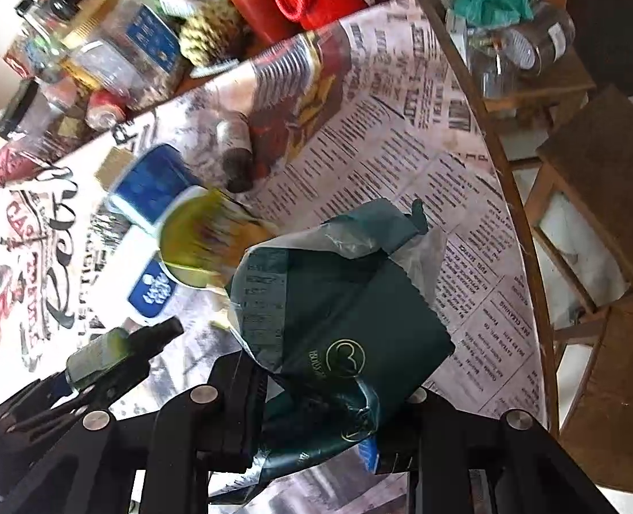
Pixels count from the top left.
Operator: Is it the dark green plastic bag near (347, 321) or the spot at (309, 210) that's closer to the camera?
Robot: dark green plastic bag near (347, 321)
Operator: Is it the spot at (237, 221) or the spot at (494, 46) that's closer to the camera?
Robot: spot at (237, 221)
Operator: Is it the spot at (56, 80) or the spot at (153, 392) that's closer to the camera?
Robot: spot at (153, 392)
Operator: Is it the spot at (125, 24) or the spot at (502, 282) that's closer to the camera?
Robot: spot at (502, 282)
